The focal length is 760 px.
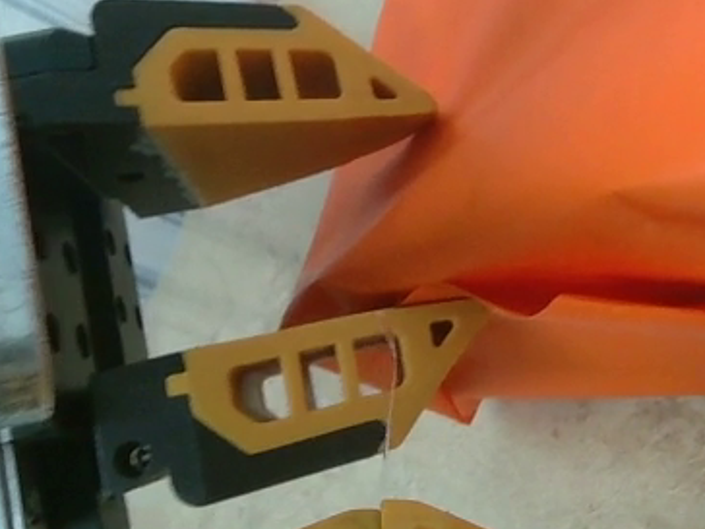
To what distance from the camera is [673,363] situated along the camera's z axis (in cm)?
13.5

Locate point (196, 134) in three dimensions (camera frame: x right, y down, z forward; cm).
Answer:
(-2.9, -2.5, 14.6)

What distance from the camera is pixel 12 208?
7.3 centimetres

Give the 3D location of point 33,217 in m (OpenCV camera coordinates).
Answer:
(-0.054, -0.008, 0.132)

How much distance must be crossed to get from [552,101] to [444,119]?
46 mm

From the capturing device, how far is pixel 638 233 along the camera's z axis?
10.1 cm

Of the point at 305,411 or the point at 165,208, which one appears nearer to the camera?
the point at 305,411

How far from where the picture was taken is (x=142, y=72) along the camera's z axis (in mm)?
140

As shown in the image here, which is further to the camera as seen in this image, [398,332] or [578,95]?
[398,332]

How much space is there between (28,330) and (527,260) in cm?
7.3

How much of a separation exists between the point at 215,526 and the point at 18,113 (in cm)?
28.1

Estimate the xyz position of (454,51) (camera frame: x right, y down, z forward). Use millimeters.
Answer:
(23, -48, 171)

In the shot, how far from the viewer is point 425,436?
0.809 feet

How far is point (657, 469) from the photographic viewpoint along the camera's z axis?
6.53 inches

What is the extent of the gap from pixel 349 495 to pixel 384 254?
152 mm

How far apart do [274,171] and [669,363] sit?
0.303 ft

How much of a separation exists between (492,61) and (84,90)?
7.8cm

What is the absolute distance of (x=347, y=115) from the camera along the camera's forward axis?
0.503 ft

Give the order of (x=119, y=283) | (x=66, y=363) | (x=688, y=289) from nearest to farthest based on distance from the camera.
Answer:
1. (x=688, y=289)
2. (x=66, y=363)
3. (x=119, y=283)

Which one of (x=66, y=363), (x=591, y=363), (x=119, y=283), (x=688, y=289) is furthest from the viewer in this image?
(x=119, y=283)

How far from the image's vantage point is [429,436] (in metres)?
0.24

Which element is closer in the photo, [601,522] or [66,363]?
[66,363]

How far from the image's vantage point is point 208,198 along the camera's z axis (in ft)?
0.60
